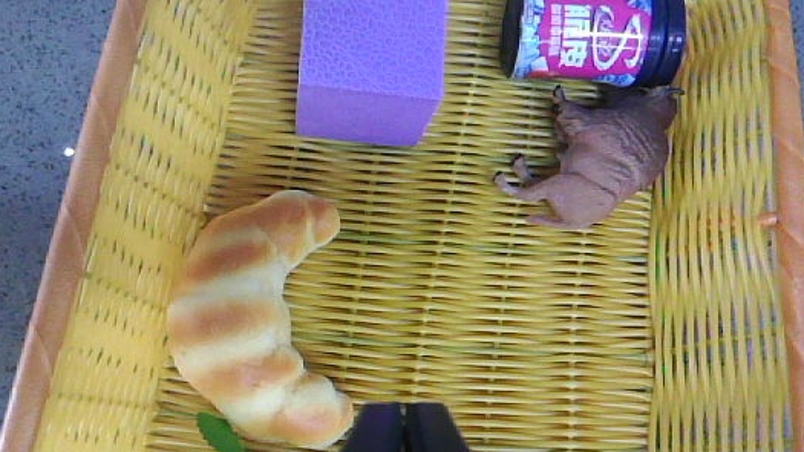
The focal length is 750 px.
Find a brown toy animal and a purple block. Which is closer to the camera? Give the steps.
Brown toy animal: pixel (613, 146), depth: about 34.6 cm
Purple block: pixel (371, 66), depth: about 31.3 cm
Comparison: 31.3 < 34.6
Closer to the camera: purple block
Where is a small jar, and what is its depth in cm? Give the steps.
Location: (610, 32)
Edge pixels: (502, 25), (684, 38)
Apparent size = sqrt((684 - 502)^2 + (38 - 25)^2) = 182 px
True size: about 8.4 cm
Depth = focal length * true size / apparent size = 750 * 8.4 / 182 = 34.6 cm
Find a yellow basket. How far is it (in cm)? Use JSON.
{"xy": [624, 368], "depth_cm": 34.6}
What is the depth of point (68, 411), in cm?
27.0
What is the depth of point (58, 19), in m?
0.375
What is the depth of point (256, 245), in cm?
31.2
